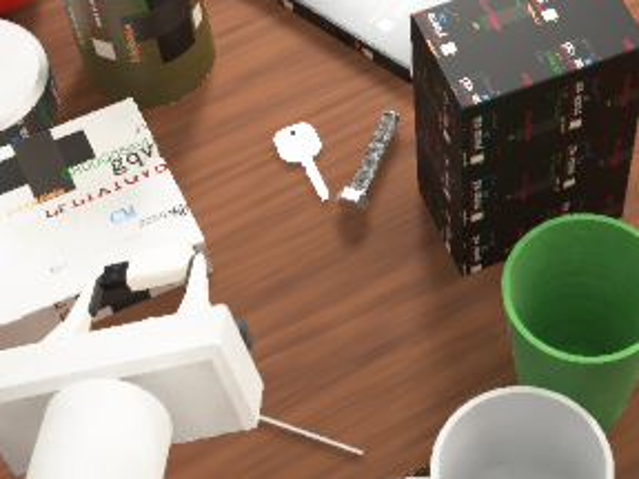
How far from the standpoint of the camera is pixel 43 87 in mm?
853

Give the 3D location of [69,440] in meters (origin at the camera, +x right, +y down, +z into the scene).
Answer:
(-0.082, 0.067, 0.524)

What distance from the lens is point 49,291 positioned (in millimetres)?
784

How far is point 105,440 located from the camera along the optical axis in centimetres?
52.4

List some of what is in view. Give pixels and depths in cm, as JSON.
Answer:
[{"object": "box", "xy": [524, 107], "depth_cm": 69.5}]

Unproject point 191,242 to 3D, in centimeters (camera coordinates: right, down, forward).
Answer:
(-6.4, 0.2, 79.2)

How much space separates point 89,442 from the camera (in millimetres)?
522

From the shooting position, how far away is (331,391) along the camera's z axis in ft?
2.55

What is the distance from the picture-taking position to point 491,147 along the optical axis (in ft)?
2.34

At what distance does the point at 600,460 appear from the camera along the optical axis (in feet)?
2.20

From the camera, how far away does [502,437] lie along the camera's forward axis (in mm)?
717
